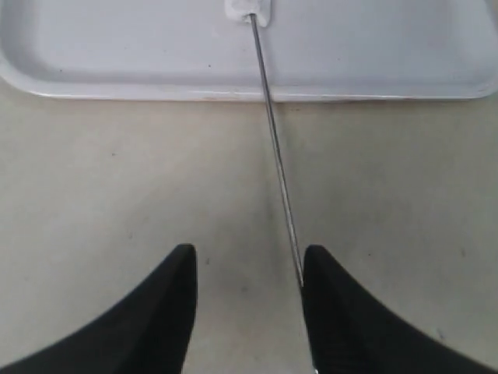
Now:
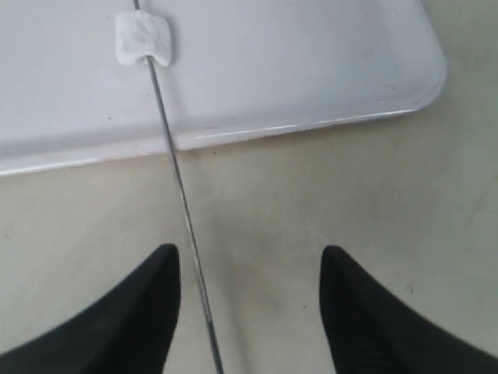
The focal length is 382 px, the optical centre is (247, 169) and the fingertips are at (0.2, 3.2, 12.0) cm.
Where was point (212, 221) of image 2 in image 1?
[293, 169]
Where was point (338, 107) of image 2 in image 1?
[409, 86]
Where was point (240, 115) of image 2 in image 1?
[323, 79]
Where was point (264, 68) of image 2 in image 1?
[346, 41]
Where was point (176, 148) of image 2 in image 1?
[271, 99]
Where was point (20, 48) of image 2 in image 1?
out of view
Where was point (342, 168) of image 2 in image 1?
[409, 141]
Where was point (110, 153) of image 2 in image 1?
[213, 94]
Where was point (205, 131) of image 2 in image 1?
[294, 88]
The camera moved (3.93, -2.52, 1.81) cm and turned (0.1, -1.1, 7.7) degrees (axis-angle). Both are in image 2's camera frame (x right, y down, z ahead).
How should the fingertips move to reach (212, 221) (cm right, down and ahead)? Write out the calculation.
Same point in image 1: (293, 169)
Lens distortion: small
Without the rotation = (293, 169) rotated by (-0.1, 1.1, -7.7) degrees = (300, 163)
Parallax in x = 300 - 212 = 88 px
Pixels from centre = 300 - 247 = 53 px
Depth = (focal length × move right - pixels from centre × move ahead) / parallax = (382 × 3.93 - 53 × 1.81) / 88 = (1501.26 - 95.93) / 88 = 1405.33 / 88 = 16.0 cm
Right of the camera = (x - centre x) × depth / focal length = (212 - 247) × 16.0 / 382 = -1.5 cm
Down from the camera = (y - centre y) × depth / focal length = (221 - 169) × 16.0 / 382 = 2.2 cm
Offset = (right, down, depth) - fingertips = (-1.5, 2.2, 16.0) - (0.2, 3.2, 12.0) = (-1.7, -1.0, 4.0) cm
Is that point where the fingertips would close? no
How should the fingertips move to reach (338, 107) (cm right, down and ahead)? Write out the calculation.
Same point in image 1: (409, 86)
Lens distortion: small
Without the rotation = (409, 86) rotated by (-0.1, 1.1, -7.7) degrees = (405, 64)
Parallax in x = 405 - 338 = 67 px
Pixels from centre = 405 - 247 = 158 px
Depth = (focal length × move right - pixels from centre × move ahead) / parallax = (382 × 3.93 - 158 × 1.81) / 67 = (1501.26 - 285.98) / 67 = 1215.28 / 67 = 18.1 cm
Right of the camera = (x - centre x) × depth / focal length = (338 - 247) × 18.1 / 382 = 4.3 cm
Down from the camera = (y - centre y) × depth / focal length = (107 - 169) × 18.1 / 382 = -2.9 cm
Offset = (right, down, depth) - fingertips = (4.3, -2.9, 18.1) - (0.2, 3.2, 12.0) = (4.1, -6.1, 6.1) cm
Is that point where the fingertips would close? no
